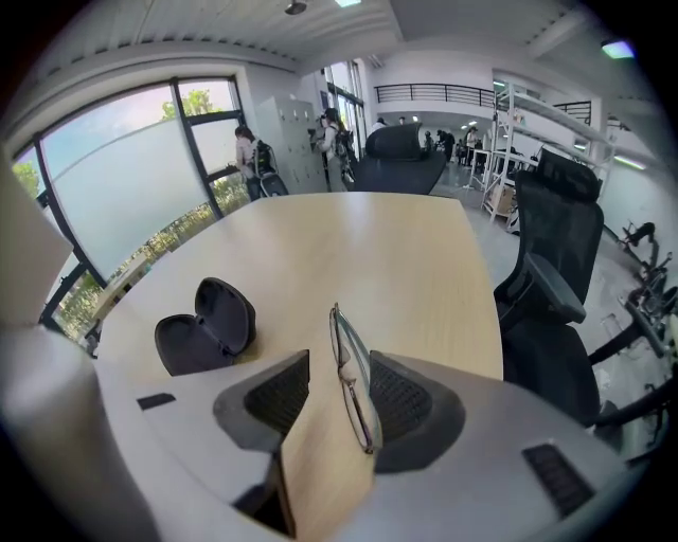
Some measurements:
<question>Find any table and give the pixel.</question>
<answer>(360, 245)</answer>
<question>Does the spot at pixel (397, 134) lie farther from the camera than the spot at pixel (445, 184)? (yes/no)</question>
<answer>no</answer>
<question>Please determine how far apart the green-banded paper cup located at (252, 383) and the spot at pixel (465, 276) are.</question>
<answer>not in the image</answer>
<question>closer one? the spot at pixel (297, 165) / the spot at pixel (388, 312)</question>
<answer>the spot at pixel (388, 312)</answer>
